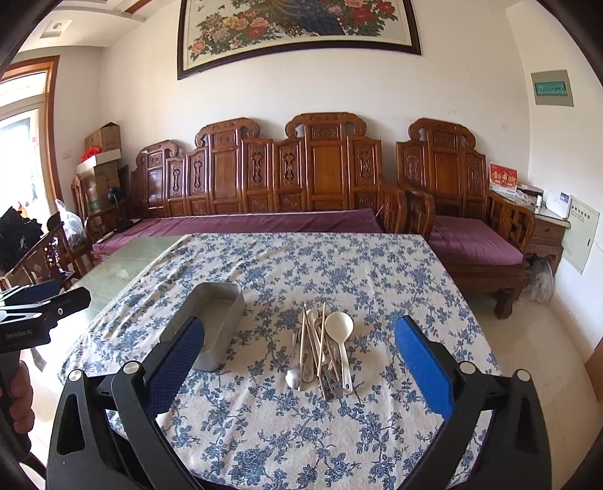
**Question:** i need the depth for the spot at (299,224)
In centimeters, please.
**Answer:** 126.1

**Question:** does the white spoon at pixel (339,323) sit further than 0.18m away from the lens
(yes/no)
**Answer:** Yes

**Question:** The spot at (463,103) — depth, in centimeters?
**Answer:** 104.3

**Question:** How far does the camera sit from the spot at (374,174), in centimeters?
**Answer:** 134.9

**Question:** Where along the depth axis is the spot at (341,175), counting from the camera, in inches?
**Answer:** 54.7

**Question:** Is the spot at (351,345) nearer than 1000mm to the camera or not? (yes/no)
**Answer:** Yes

